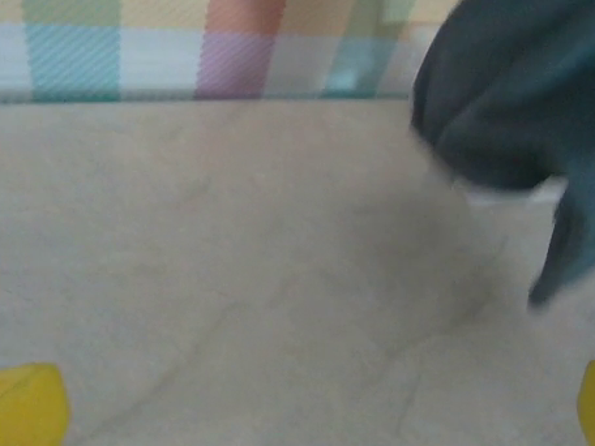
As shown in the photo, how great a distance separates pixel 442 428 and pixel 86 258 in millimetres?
328

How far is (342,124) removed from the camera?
0.643 metres

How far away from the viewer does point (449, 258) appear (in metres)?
0.549

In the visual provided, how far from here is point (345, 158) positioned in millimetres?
604

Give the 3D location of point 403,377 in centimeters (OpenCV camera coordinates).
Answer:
(9.2, 13.3, 44.6)

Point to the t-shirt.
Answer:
(585, 50)

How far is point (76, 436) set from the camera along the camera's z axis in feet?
1.164

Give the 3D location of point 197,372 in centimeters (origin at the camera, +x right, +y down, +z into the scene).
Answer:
(-7.6, 11.4, 40.3)

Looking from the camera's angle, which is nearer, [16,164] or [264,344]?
[264,344]

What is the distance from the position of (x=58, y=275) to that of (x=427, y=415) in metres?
0.323

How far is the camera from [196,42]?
562 millimetres

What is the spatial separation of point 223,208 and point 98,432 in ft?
0.743

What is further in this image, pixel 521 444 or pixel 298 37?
pixel 298 37

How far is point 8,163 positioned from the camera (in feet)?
1.557

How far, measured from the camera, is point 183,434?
0.373 meters

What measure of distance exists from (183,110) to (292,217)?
18.4cm

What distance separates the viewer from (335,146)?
2.014 feet

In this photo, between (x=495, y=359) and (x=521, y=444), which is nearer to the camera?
(x=521, y=444)
